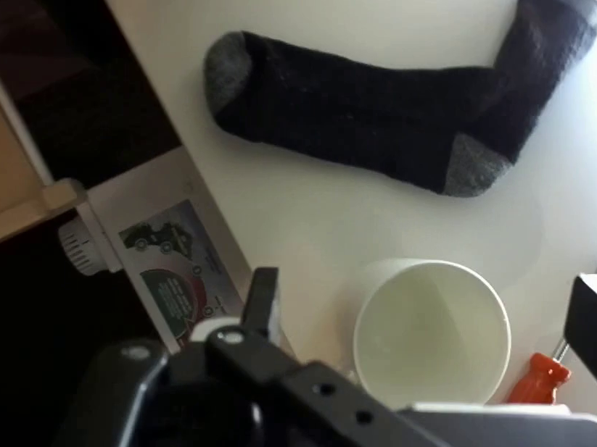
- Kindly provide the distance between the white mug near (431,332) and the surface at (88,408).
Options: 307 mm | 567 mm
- 307 mm
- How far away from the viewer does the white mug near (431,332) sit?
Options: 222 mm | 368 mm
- 368 mm
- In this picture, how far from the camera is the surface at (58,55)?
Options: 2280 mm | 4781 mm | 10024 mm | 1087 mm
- 1087 mm
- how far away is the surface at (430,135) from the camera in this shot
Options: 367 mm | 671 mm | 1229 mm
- 367 mm
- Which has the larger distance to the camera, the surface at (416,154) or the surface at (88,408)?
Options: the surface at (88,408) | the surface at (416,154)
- the surface at (416,154)
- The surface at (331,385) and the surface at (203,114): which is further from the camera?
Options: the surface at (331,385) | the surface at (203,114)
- the surface at (203,114)
